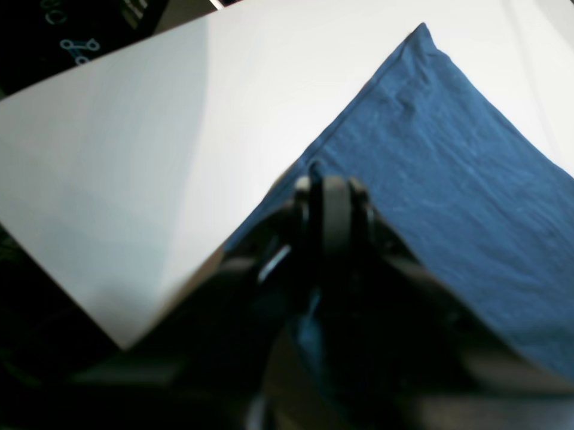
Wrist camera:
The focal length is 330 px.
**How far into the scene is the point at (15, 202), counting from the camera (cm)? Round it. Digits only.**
21

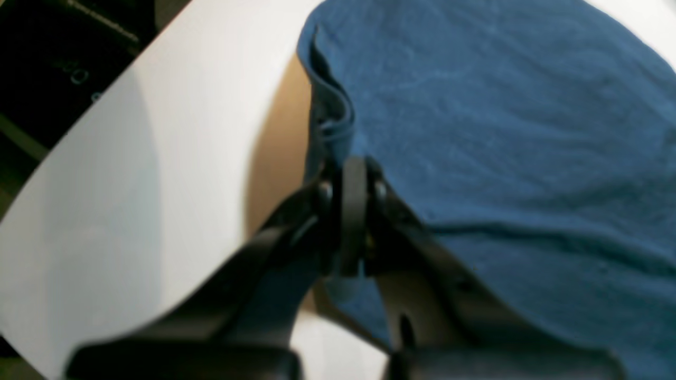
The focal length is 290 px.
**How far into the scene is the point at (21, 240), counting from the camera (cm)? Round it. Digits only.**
18

